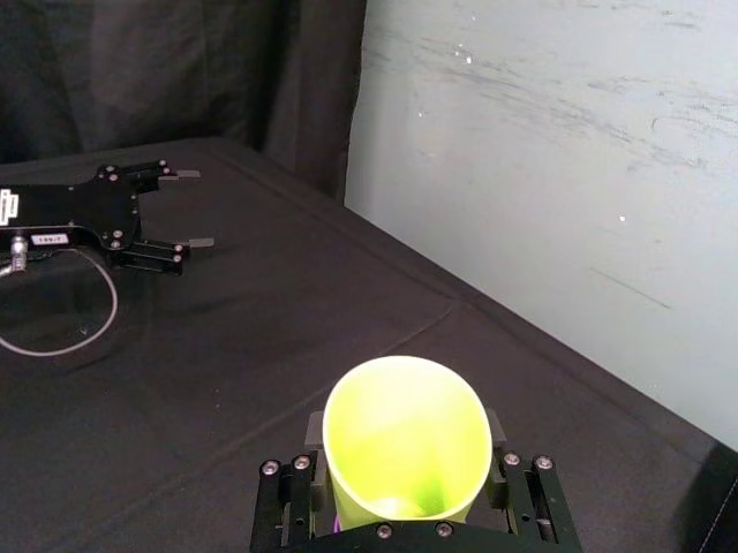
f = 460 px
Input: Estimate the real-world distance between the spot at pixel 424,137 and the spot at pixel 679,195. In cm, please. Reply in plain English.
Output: The Euclidean distance from the spot at pixel 424,137 to the spot at pixel 679,195 measures 43.3 cm.
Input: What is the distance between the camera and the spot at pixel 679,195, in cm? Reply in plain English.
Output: The z-distance from the camera to the spot at pixel 679,195 is 56.2 cm.
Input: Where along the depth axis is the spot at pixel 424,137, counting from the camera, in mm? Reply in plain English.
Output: Looking through the camera, the spot at pixel 424,137 is about 843 mm away.
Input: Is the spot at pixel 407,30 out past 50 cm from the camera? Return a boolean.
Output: true
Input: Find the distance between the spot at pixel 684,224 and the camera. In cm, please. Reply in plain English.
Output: The spot at pixel 684,224 appears at a camera distance of 56.7 cm.
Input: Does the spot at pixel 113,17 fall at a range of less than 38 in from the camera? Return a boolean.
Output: true
